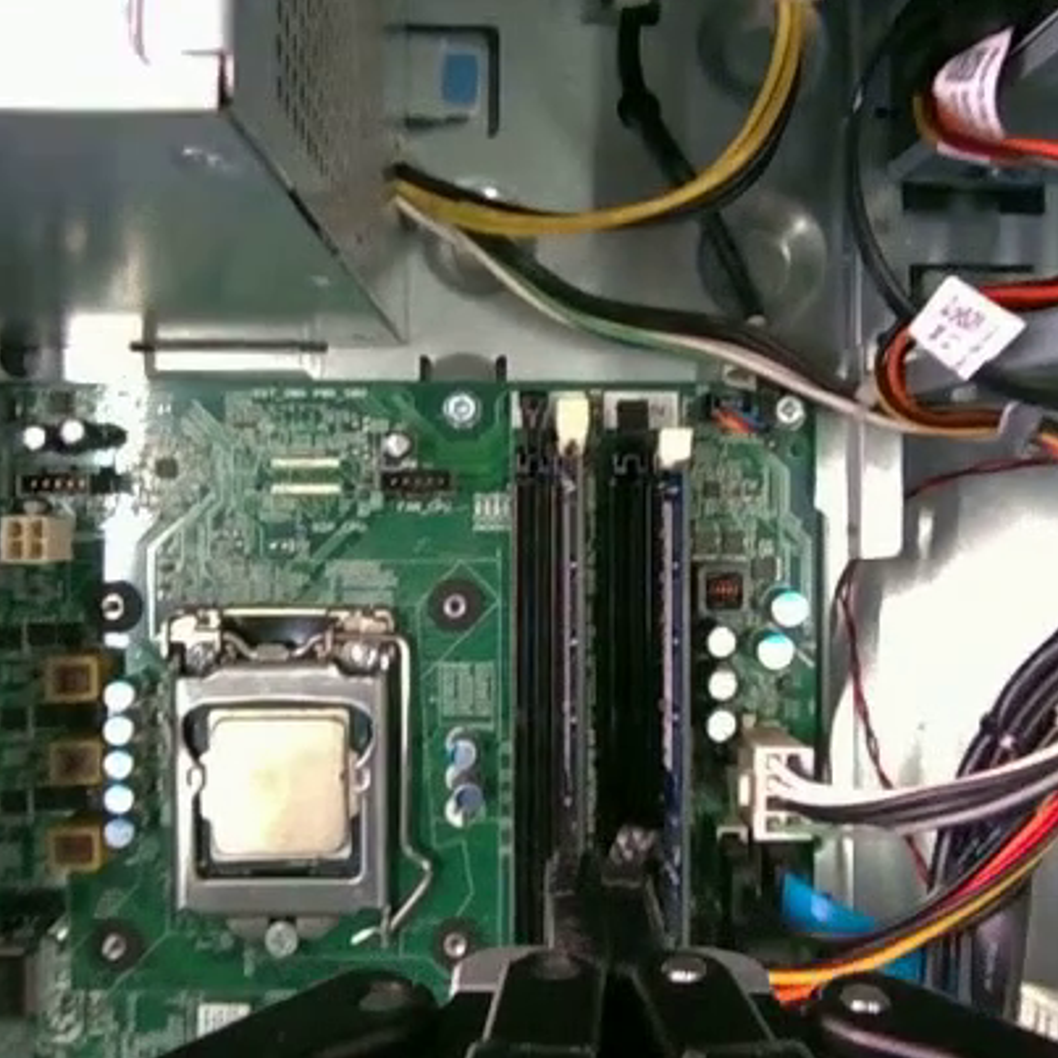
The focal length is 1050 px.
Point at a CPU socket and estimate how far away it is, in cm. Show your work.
Pixel: (290, 697)
Edge pixels: (287, 610), (287, 914)
Apparent span = 914 - 610 = 304 px
Real span ≈ 6.6 cm
Depth = focal length * real span / apparent span = 1050 * 6.6 / 304 = 22.8 cm
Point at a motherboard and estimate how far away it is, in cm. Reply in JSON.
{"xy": [185, 699], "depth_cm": 22.3}
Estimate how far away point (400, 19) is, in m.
0.23
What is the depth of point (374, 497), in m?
0.23
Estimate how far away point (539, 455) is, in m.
0.23
